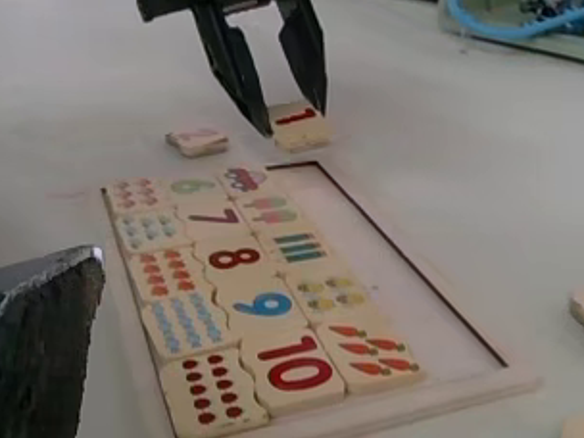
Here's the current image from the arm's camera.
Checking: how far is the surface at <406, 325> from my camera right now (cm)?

27.6 cm

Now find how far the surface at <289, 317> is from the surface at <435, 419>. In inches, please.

2.6 in

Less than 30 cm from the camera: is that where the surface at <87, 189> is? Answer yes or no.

no

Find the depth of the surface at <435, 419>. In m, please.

0.233 m

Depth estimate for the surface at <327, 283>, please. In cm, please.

29.5 cm

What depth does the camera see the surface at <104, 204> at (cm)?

36.2 cm

